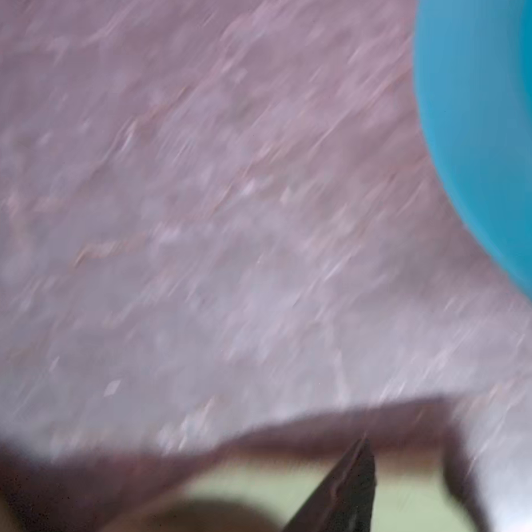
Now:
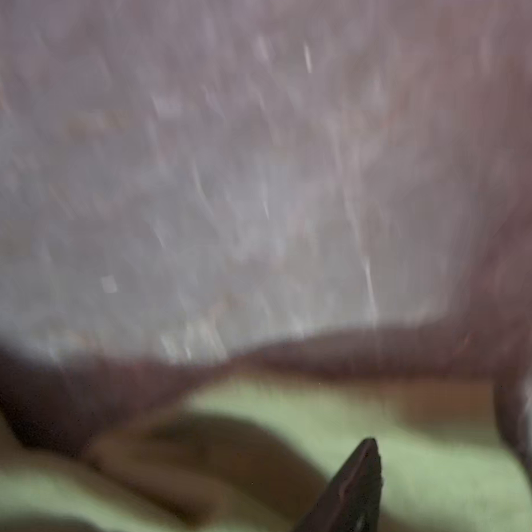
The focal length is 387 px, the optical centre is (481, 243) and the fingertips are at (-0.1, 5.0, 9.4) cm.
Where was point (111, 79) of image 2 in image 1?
[117, 213]
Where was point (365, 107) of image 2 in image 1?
[332, 232]
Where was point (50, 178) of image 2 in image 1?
[61, 297]
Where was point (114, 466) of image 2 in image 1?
out of view
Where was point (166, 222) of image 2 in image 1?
[165, 331]
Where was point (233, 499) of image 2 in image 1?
out of view
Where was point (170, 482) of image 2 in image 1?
out of view
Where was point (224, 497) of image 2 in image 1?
out of view
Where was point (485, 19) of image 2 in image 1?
[423, 164]
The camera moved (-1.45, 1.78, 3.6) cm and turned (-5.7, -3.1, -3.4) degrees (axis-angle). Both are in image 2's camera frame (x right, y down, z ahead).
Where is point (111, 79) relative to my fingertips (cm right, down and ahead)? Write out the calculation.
Same point in image 1: (117, 213)
Lens distortion: small, but non-square pixels can throw off triangulation
Depth ~ 14.3 cm
Right of the camera ~ -13.8 cm
Down from the camera ~ -5.7 cm
From the fingertips = (right, down, depth) - fingertips = (-13.8, -5.7, 14.3) - (-0.1, 5.0, 9.4) = (-13.7, -10.7, 4.9) cm
If I closed now, would that point be between the fingertips? no
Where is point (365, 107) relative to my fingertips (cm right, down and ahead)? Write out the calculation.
Same point in image 1: (332, 232)
Lens distortion: small, but non-square pixels can throw off triangulation
Depth ~ 12.6 cm
Right of the camera ~ -3.8 cm
Down from the camera ~ -4.2 cm
From the fingertips = (right, down, depth) - fingertips = (-3.8, -4.2, 12.6) - (-0.1, 5.0, 9.4) = (-3.7, -9.2, 3.2) cm
If I closed now, would that point be between the fingertips? no
